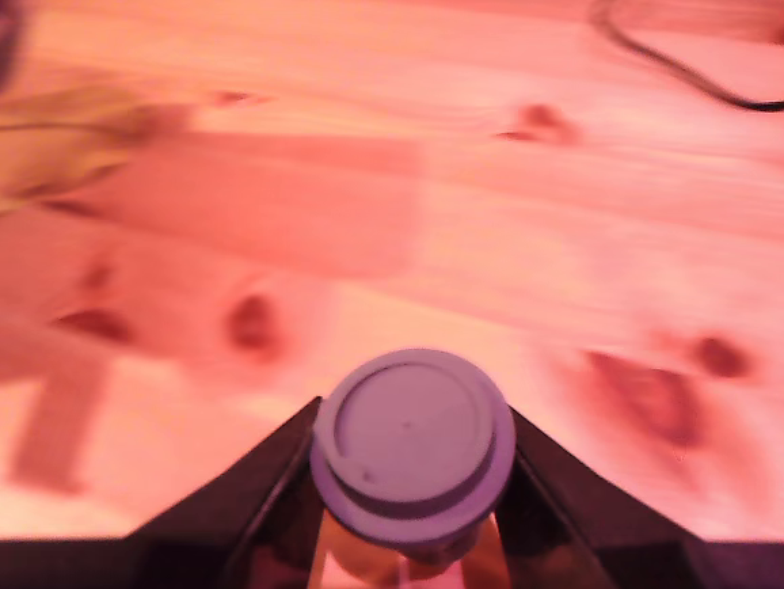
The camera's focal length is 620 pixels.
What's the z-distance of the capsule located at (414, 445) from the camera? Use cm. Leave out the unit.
10.0
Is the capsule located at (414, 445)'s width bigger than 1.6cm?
yes
